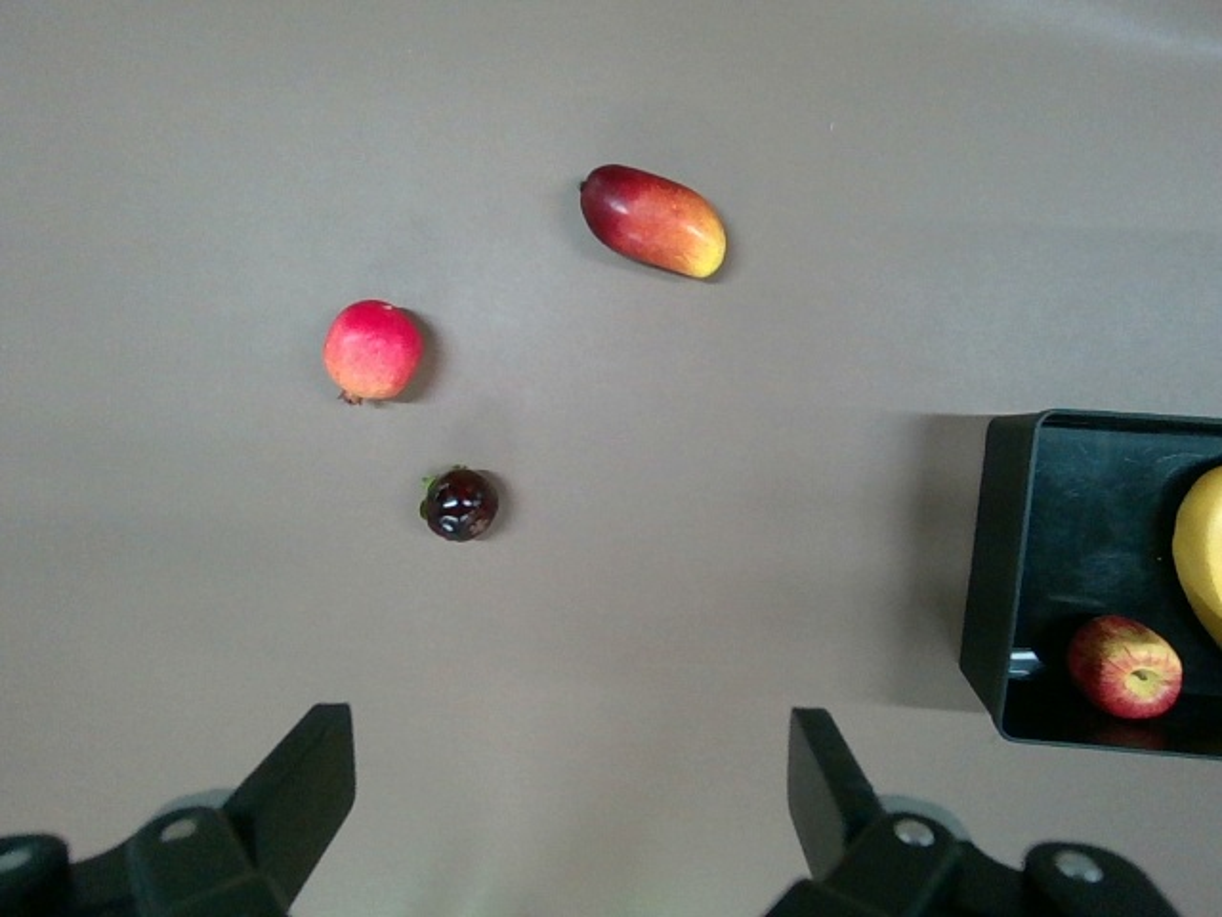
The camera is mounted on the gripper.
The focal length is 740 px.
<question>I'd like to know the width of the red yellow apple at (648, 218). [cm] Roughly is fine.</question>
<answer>Approximately 6 cm</answer>
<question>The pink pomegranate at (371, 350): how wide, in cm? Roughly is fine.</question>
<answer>Approximately 7 cm</answer>
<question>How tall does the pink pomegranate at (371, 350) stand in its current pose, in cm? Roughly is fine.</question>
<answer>Approximately 7 cm</answer>
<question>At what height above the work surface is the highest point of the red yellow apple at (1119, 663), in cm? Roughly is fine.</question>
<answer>Approximately 8 cm</answer>
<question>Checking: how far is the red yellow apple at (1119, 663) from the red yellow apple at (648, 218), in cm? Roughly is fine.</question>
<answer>Approximately 48 cm</answer>
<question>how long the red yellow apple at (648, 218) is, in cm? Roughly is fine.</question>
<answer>Approximately 11 cm</answer>
